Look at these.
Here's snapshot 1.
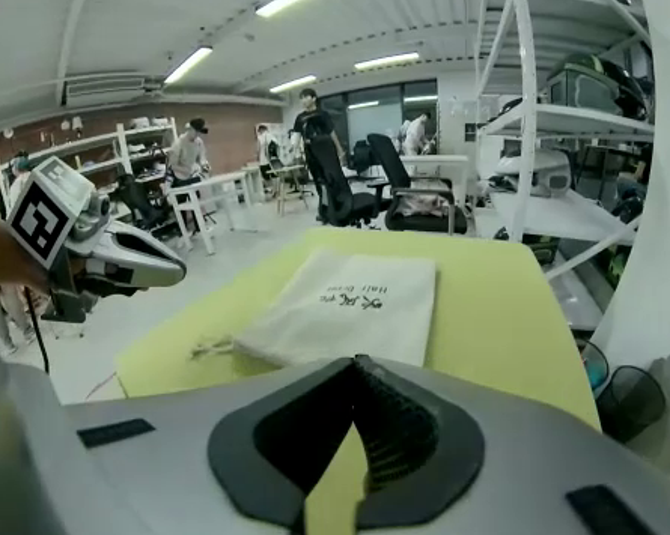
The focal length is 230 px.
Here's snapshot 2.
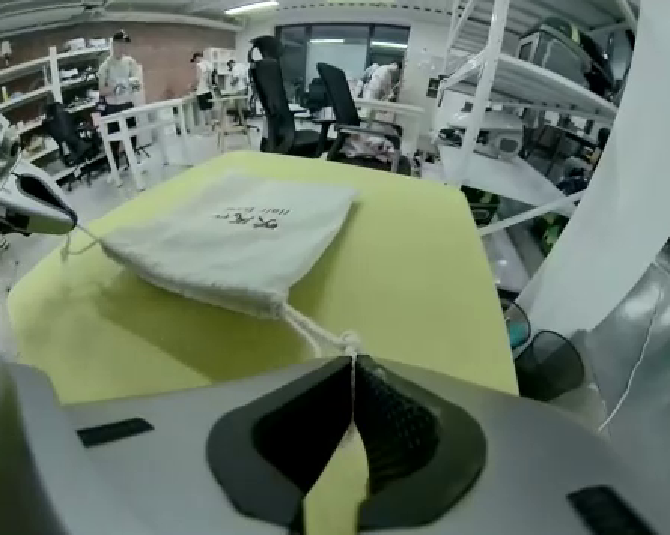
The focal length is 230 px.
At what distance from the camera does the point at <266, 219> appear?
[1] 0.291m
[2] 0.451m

1

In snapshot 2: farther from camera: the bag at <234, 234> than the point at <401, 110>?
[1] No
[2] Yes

1

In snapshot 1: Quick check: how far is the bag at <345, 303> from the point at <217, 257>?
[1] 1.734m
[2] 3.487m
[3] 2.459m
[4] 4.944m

3

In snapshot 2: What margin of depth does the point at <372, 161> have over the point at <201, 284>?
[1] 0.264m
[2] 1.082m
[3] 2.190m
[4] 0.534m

2

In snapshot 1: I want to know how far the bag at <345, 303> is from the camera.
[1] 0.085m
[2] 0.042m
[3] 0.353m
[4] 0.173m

3

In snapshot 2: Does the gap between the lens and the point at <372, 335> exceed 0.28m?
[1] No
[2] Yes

1

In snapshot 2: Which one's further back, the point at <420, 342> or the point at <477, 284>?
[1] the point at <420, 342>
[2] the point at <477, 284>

2

